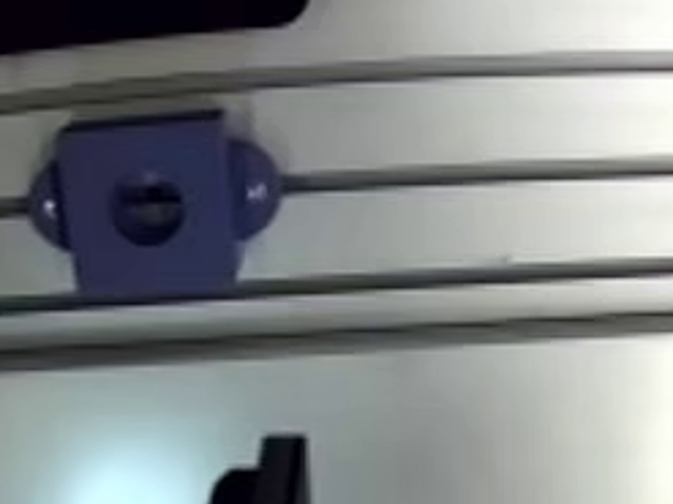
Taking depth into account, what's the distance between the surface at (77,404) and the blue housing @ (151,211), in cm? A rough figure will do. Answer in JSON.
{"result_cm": 11}

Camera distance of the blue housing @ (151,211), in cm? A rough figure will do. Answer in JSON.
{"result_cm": 48}

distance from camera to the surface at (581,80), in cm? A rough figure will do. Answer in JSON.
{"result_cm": 47}

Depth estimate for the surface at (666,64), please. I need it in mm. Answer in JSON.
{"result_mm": 468}

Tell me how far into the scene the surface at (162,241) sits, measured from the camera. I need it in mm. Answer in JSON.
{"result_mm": 469}

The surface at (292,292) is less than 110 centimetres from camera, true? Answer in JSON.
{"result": true}

